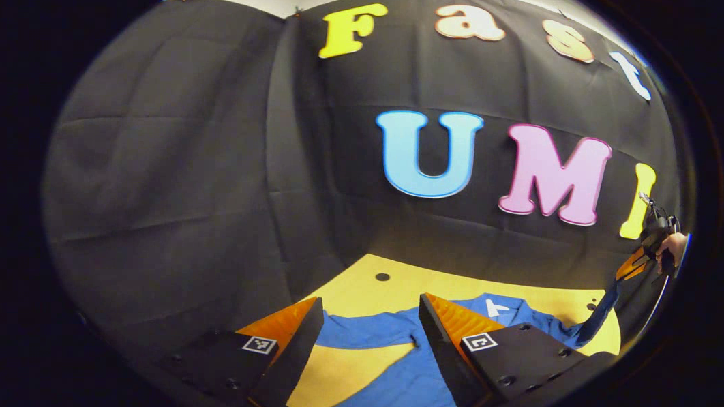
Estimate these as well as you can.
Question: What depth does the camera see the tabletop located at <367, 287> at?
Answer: 26.2 inches

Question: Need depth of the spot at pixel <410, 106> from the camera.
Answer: 24.7 inches

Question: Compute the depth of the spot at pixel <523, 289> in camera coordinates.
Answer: 23.8 inches

